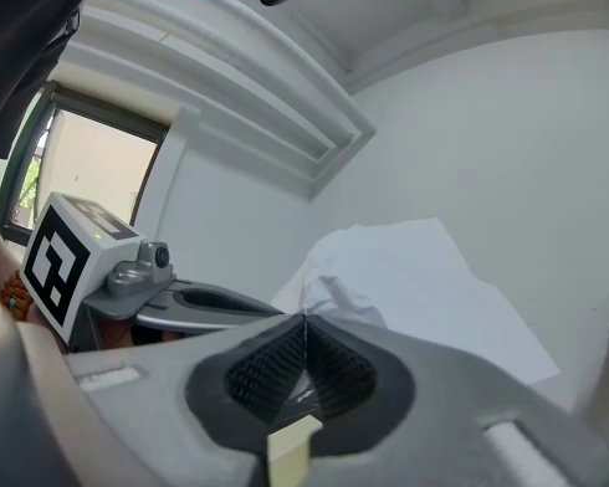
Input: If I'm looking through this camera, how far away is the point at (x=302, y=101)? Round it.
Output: Around 93 centimetres.
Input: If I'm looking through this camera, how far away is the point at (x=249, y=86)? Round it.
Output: Around 87 centimetres.
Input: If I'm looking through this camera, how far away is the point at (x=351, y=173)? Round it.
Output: Around 114 centimetres.
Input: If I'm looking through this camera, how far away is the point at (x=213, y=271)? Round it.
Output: Around 97 centimetres.
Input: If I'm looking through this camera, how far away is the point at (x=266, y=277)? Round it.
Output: Around 116 centimetres.
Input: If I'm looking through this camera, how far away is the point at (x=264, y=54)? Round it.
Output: Around 69 centimetres.
